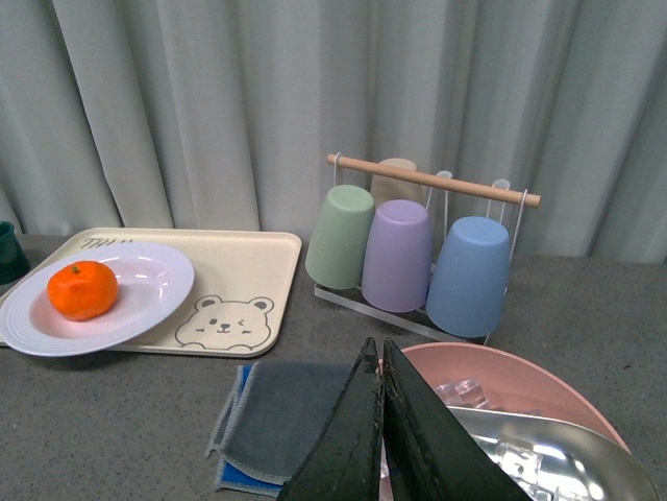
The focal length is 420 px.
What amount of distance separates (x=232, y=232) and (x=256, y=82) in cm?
24.2

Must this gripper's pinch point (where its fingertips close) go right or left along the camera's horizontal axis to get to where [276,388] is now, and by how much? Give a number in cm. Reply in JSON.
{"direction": "left", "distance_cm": 6.5}

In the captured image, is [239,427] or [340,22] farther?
[340,22]

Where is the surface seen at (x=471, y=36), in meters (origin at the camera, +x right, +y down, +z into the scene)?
(0.181, -0.289, 0.542)

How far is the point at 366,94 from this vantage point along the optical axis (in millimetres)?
569

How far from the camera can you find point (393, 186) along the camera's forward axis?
0.529m

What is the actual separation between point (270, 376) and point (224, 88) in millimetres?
375

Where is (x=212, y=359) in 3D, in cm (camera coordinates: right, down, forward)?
(-13.9, 11.8, 47.2)

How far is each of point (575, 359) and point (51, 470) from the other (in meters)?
0.538

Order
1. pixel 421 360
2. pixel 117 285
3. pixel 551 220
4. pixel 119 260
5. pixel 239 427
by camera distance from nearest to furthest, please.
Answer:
pixel 421 360 → pixel 239 427 → pixel 117 285 → pixel 119 260 → pixel 551 220

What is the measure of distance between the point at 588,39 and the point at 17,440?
786 mm

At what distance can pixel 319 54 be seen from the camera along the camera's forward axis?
517mm

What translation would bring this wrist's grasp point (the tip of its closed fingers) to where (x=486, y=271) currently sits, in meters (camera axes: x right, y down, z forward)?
(0.133, -0.007, 0.284)

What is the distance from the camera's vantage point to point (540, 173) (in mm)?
638

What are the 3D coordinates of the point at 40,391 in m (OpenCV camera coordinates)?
(-0.310, 0.144, 0.433)

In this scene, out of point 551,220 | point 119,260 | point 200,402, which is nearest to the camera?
point 200,402

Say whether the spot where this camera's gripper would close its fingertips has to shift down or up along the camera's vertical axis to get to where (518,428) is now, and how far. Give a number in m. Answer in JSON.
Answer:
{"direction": "down", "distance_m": 0.099}

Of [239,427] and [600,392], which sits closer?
[239,427]

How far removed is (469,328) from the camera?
0.417 meters

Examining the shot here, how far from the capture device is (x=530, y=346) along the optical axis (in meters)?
0.488

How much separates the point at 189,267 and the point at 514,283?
1.504ft

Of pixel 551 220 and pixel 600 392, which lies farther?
pixel 551 220

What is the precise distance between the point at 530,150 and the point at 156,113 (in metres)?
0.548

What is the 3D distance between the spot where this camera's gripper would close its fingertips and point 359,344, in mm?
398

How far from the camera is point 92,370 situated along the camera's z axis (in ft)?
1.507

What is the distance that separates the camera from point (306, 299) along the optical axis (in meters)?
0.565

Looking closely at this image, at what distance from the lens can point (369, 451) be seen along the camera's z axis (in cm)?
6.6
